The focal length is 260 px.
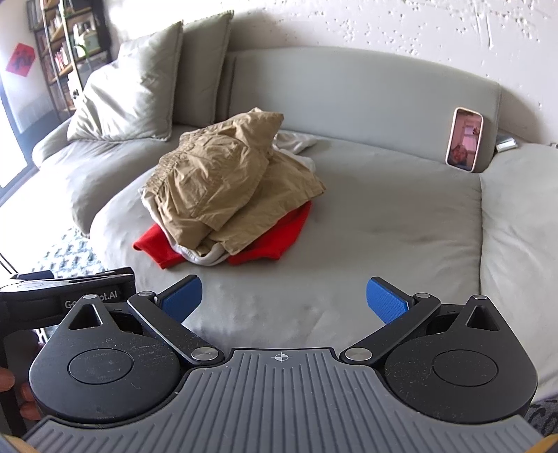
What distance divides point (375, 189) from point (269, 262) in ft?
0.914

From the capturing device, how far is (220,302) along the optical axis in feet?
1.112

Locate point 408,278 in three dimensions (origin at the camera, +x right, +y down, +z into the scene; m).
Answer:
(0.188, 0.080, 0.358)

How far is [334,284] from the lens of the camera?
355 mm

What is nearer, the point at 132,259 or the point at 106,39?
the point at 132,259

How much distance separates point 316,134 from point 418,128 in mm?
302

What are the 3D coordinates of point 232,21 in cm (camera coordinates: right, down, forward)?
(-19.6, -77.5, 75.0)

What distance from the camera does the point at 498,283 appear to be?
30.1 cm

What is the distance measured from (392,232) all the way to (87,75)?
189.7 cm

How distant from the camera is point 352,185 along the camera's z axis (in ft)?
1.736

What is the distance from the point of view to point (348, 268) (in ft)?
1.225

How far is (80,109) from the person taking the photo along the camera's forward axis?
0.937m

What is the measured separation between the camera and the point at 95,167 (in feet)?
2.347

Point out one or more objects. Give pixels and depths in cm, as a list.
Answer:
- red garment [265, 244]: 39.2 cm
- phone [465, 139]: 50.6 cm
- white garment [209, 256]: 35.4 cm

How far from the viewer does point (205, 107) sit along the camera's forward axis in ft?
2.734

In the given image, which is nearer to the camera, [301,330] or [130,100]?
[301,330]

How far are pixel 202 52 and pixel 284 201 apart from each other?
2.351 ft

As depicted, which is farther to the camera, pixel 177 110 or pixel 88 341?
pixel 177 110
